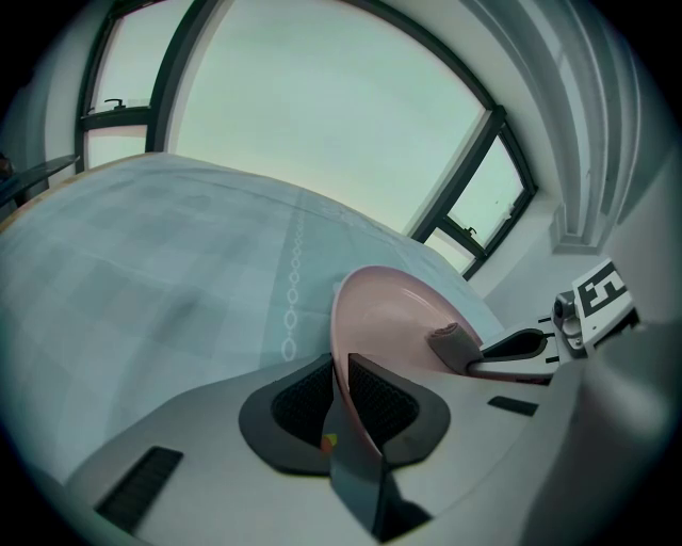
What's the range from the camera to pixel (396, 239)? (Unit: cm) 53.3 centimeters
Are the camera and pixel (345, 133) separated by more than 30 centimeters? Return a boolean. true
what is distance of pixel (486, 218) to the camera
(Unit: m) 1.026 meters
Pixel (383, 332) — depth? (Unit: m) 0.161 meters
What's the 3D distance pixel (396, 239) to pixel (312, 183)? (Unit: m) 0.549 meters
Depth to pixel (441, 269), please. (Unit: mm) 524 millimeters
